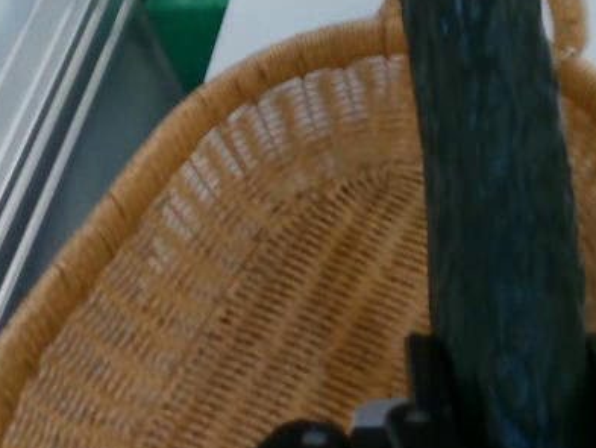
By how much does the camera's distance to the wicker basket at (235, 351) exceed its distance to pixel (551, 192)? 30.4 centimetres behind.
At which pixel can you see the long dark green cucumber, and how far away, in cm? (492, 152), 15.7 centimetres
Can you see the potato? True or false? False.
